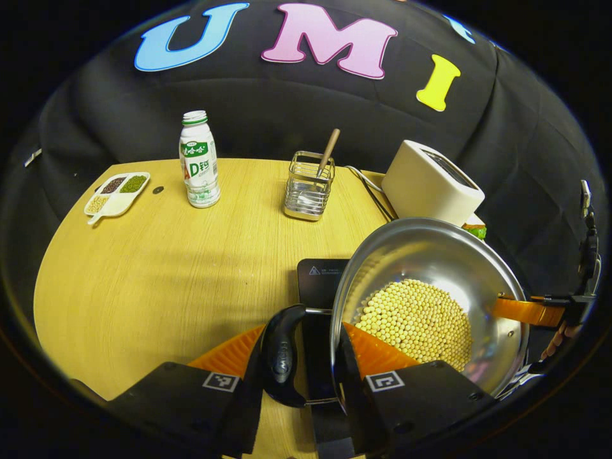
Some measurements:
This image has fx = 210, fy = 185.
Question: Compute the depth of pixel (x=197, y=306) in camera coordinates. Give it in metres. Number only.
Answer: 0.222

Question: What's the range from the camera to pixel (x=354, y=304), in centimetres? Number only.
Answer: 17.4

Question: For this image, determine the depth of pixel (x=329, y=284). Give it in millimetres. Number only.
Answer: 213

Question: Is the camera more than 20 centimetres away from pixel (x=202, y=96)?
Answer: Yes.

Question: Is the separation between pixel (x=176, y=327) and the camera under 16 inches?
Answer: Yes.

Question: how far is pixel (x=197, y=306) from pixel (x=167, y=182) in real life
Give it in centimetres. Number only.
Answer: 35.0

